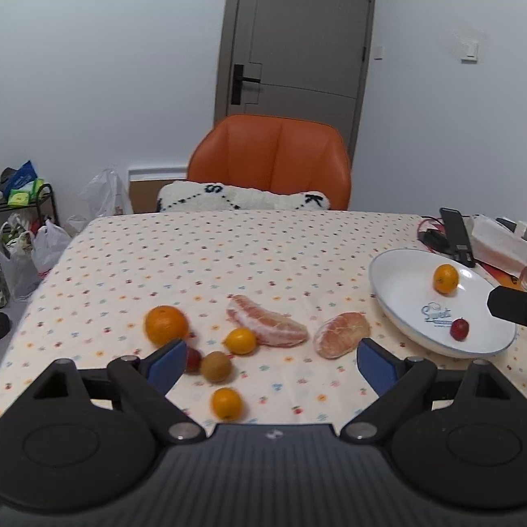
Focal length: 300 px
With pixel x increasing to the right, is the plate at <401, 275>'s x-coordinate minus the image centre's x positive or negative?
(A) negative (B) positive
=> (B)
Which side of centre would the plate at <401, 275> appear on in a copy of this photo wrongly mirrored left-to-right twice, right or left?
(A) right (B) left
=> (A)
